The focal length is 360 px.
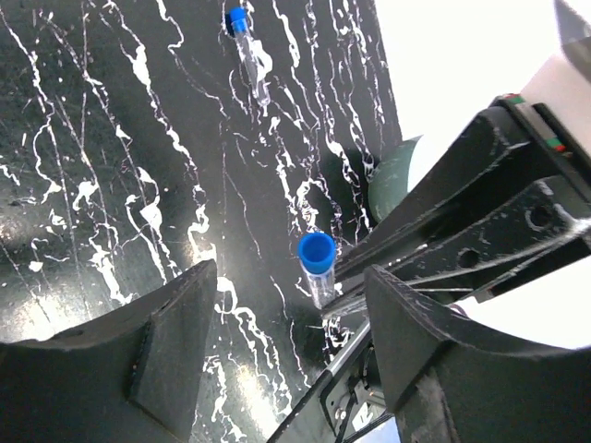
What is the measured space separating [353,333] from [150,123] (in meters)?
0.349

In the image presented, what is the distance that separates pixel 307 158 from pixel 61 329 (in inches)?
10.88

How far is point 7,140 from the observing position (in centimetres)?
20.5

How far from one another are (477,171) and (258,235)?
0.762ft

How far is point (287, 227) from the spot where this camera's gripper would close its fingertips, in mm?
229

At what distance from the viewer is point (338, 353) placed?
1.467 ft

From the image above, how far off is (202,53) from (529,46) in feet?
1.451

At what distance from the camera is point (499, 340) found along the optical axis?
0.236 ft

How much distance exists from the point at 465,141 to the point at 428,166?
12.91 inches

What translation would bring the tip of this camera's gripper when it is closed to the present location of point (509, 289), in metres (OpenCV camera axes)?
(0.112, 0.014, 0.036)

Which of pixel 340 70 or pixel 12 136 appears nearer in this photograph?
pixel 12 136

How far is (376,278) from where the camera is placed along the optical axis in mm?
132

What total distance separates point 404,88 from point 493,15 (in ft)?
0.476

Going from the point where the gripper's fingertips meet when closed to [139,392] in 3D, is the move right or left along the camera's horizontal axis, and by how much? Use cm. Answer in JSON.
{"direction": "left", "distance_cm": 3.1}

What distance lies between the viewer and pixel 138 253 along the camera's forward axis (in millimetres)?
262

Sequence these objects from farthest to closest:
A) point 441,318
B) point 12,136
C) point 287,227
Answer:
point 287,227, point 12,136, point 441,318

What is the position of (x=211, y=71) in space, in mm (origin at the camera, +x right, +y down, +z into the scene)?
(-73, -131, 306)

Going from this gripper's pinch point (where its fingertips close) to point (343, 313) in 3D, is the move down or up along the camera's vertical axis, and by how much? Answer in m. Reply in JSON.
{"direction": "down", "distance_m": 0.028}

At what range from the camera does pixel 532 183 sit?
5.06 inches

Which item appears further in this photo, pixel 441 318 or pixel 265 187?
pixel 265 187

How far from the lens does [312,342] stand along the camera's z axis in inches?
16.11

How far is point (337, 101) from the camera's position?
441 mm

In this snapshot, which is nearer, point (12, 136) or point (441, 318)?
point (441, 318)

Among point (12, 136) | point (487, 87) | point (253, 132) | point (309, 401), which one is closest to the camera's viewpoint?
point (12, 136)

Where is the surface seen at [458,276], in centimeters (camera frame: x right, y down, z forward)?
(8.1, 2.6, 18.0)

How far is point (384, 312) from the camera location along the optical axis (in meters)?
0.120

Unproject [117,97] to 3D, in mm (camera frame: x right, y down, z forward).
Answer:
(-125, -89, 250)
